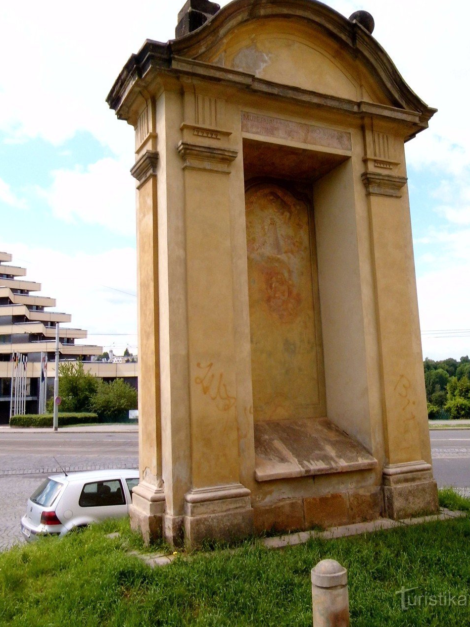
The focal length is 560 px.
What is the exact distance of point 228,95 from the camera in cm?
680

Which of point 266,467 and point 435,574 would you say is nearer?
point 435,574

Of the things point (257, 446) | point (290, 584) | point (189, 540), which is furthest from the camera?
point (257, 446)

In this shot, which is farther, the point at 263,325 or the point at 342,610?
the point at 263,325

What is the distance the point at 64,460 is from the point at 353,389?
14714 millimetres

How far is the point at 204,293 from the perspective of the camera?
6307mm

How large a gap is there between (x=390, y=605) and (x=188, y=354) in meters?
3.04

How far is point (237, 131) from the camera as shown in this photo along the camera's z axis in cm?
687

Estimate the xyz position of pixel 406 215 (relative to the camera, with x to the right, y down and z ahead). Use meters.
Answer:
(2.49, -1.43, 8.07)

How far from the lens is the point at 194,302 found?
6239 millimetres

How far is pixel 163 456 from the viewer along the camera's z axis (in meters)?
6.22

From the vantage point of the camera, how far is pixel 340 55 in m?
7.77

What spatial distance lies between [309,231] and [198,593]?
545 cm

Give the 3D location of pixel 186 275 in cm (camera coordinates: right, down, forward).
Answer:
(-54, -43, 627)

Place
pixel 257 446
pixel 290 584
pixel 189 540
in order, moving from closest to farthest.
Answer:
1. pixel 290 584
2. pixel 189 540
3. pixel 257 446

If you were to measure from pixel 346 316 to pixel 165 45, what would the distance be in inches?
163

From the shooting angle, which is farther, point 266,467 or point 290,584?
point 266,467

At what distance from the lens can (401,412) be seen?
744 centimetres

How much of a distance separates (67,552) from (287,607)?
2542 millimetres

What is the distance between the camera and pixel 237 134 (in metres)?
6.87

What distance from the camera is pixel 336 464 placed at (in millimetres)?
6906

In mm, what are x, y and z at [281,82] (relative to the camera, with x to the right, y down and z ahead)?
(612, -3053, 7309)

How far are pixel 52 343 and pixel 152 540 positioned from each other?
53530 mm
